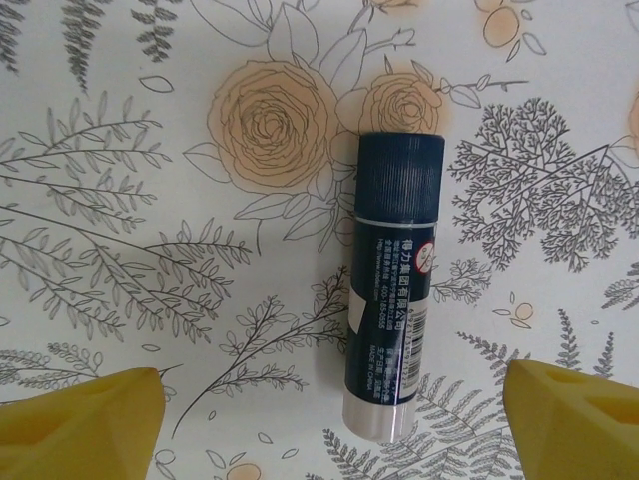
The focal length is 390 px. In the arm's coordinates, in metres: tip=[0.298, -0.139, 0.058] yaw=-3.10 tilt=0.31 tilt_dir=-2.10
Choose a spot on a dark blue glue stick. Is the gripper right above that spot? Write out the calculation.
Dark blue glue stick: pixel (400, 165)
Spot straight below the gripper: (307, 314)
Gap right in the image ≈ 0.024 m
Gap up in the image ≈ 0.051 m
Image right, in the arm's axes = (cos(yaw), sin(yaw)) = (cos(-3.10), sin(-3.10)) = (-0.999, -0.042)
Image up, in the arm's axes = (-sin(yaw), cos(yaw)) = (0.042, -0.999)
Move = gap right · image right + gap up · image up = 0.024 · (-0.999, -0.042) + 0.051 · (0.042, -0.999) = (-0.022, -0.052) m
New position = tip + move = (0.298, -0.139) + (-0.022, -0.052) = (0.276, -0.191) m
Distance to move = √((-0.022)² + (-0.052)²) = 0.056 m
Lined up (within 0.02 m)? 0.056 ≥ 0.02, so no
